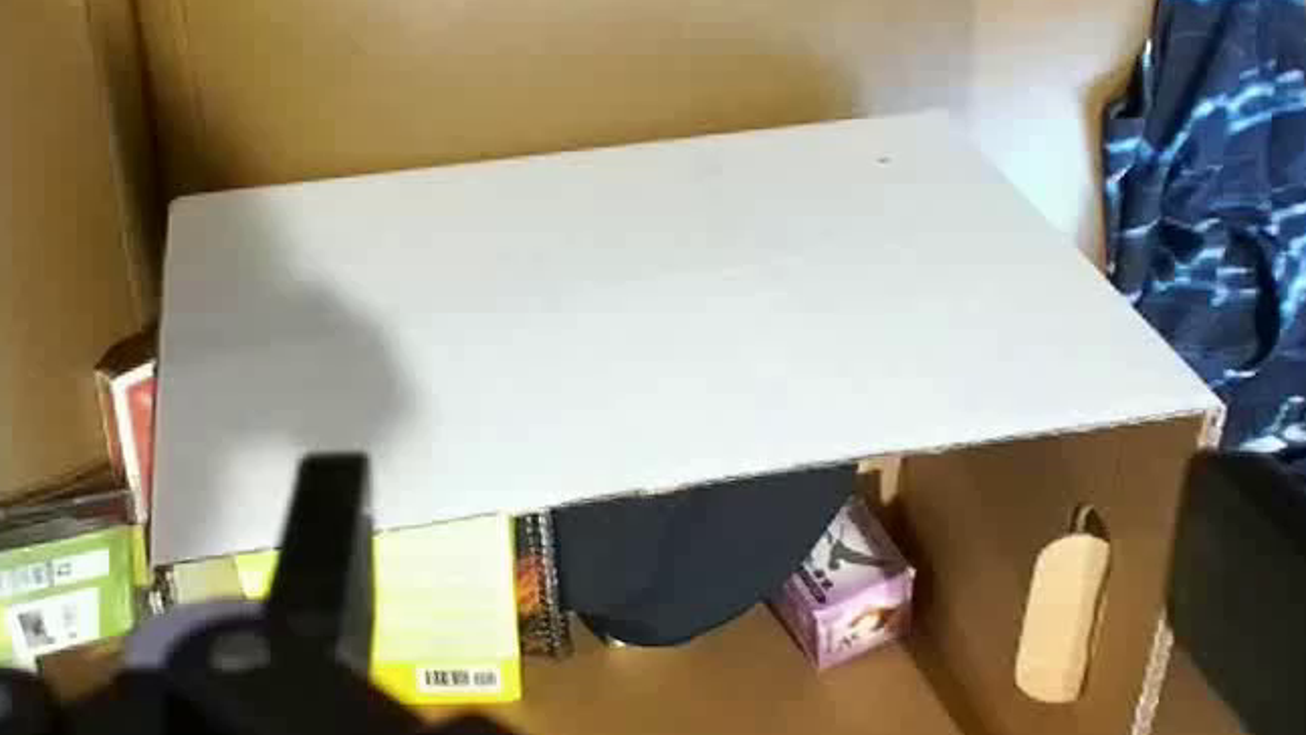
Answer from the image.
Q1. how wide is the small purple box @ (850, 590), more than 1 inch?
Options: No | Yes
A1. Yes

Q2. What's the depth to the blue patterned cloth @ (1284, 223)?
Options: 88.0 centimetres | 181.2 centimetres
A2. 88.0 centimetres

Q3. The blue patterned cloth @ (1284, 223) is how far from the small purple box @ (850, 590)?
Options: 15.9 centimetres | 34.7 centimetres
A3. 34.7 centimetres

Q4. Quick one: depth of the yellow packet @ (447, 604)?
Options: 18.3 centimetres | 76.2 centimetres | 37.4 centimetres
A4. 76.2 centimetres

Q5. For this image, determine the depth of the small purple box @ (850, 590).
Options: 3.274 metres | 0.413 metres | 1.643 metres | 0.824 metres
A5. 0.824 metres

